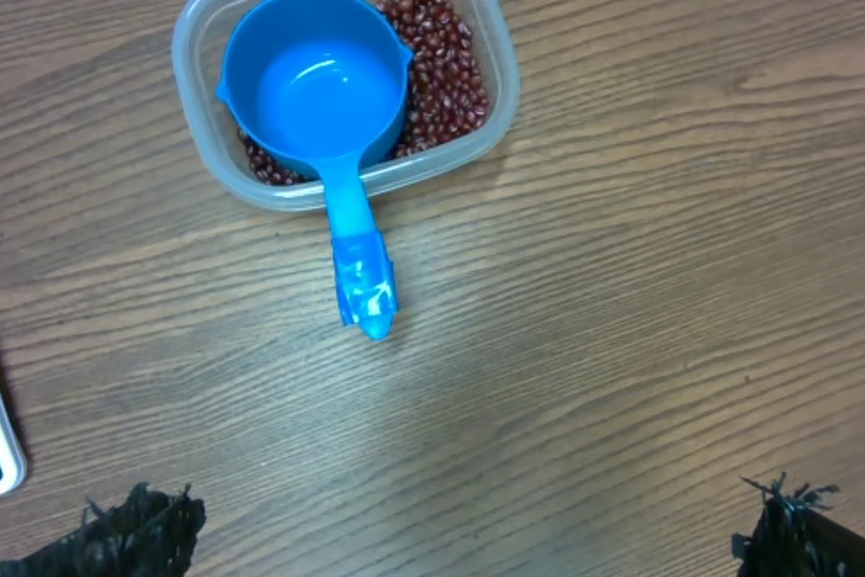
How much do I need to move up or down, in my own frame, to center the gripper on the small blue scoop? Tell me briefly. A correction of 71 millimetres up.
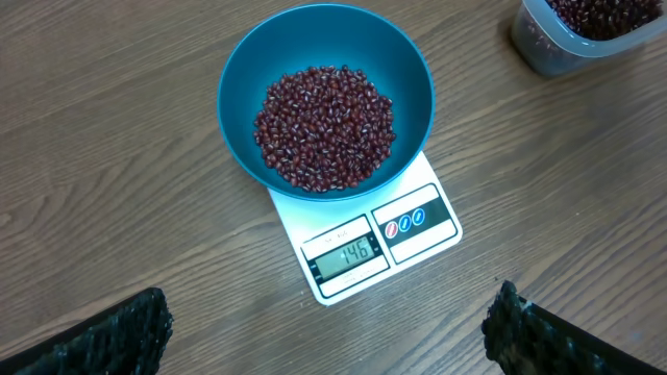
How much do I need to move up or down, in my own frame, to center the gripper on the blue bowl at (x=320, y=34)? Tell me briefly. A correction of 63 millimetres up.
